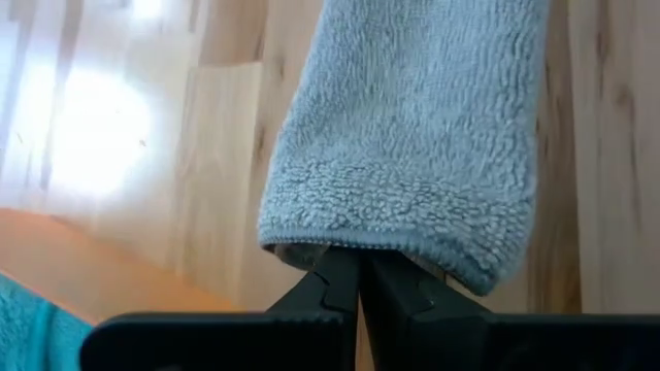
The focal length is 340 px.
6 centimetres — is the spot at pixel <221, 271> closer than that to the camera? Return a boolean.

false

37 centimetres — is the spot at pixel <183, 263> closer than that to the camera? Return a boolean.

true

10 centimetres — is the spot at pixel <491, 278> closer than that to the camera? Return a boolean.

true

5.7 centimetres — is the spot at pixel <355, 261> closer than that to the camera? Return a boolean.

false

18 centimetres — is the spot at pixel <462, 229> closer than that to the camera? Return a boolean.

true

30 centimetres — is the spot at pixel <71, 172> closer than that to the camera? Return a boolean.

true

